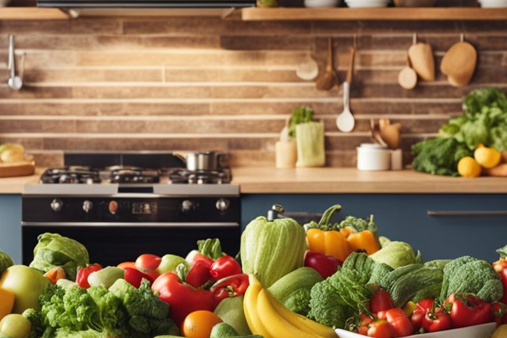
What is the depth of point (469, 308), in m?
1.84
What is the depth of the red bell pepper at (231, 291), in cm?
201.4
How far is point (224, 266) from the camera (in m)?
2.09
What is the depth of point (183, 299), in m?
1.95
